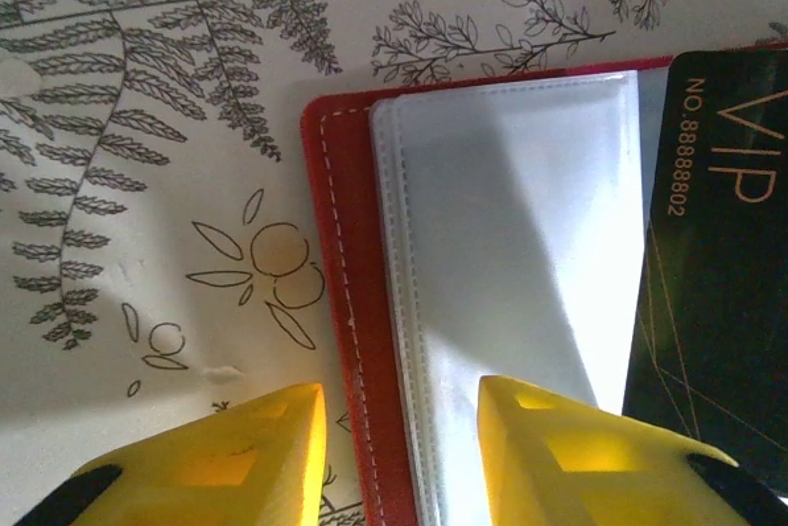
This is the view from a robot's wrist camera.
how far to strafe and how far to raise or lower to aim at the card holder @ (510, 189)
(Unit: inches)
0.8 inches to the right, 1.3 inches up.
Break down the path from the hand to the dark VIP credit card into its three gripper-frame parts. (Unit: inches)
2.3 inches to the right, 0.3 inches up, 0.2 inches forward.
How far ahead of your fingertips is the card holder, counting only the way the gripper faces? (Unit: inches)
0.8 inches.
